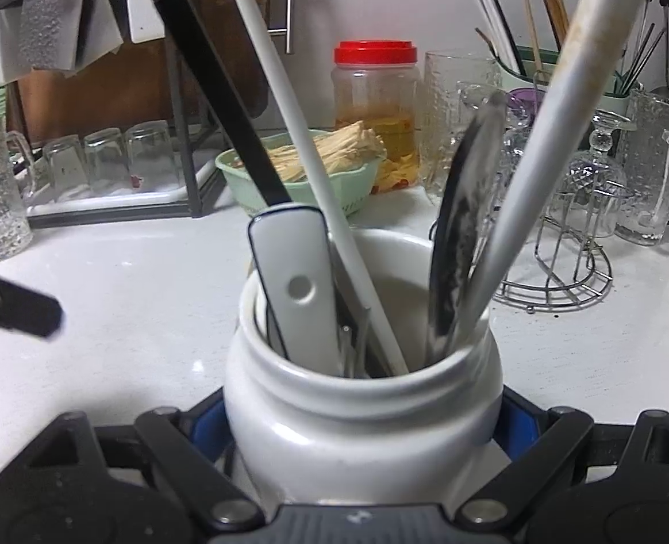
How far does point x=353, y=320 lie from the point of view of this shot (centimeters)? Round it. About 10 cm
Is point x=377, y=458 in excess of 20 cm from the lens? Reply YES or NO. NO
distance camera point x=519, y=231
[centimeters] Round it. About 6 cm
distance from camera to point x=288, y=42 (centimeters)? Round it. About 42 cm
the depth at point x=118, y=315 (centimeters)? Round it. About 30 cm
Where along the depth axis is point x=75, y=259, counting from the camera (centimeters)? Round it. About 38 cm
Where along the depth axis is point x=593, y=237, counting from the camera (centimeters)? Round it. About 34 cm
